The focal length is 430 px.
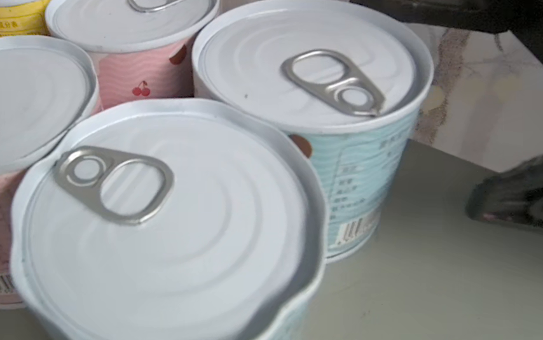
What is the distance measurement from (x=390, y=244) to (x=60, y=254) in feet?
0.41

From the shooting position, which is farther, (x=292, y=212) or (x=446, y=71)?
(x=446, y=71)

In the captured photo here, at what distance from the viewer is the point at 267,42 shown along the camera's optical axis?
152 mm

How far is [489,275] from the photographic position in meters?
0.17

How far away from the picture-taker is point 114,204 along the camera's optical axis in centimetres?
9.8

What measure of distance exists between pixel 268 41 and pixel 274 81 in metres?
0.02

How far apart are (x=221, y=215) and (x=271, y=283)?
0.02 m

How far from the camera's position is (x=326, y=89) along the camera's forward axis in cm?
13.6

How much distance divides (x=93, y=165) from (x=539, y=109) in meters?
0.72

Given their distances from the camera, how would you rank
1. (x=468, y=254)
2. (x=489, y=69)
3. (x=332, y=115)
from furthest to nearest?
(x=489, y=69) → (x=468, y=254) → (x=332, y=115)

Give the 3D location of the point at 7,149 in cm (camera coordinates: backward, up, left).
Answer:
(-10.6, 0.5, 7.4)

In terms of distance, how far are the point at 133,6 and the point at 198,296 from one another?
0.13 m

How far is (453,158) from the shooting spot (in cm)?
21.0

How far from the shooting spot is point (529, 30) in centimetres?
22.1

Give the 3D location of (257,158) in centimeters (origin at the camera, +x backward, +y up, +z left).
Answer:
(-11.5, 0.3, 0.5)

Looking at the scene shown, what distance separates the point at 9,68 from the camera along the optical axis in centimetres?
13.2

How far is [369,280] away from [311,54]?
0.247 ft

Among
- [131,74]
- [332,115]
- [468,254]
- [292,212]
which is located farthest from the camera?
[468,254]

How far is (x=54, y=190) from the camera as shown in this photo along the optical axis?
9.8cm

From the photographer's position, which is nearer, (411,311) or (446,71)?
(411,311)

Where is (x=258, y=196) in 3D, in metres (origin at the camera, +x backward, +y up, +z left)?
(-0.106, -0.006, 0.004)

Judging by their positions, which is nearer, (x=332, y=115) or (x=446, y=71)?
(x=332, y=115)

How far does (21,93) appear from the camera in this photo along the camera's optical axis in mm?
124
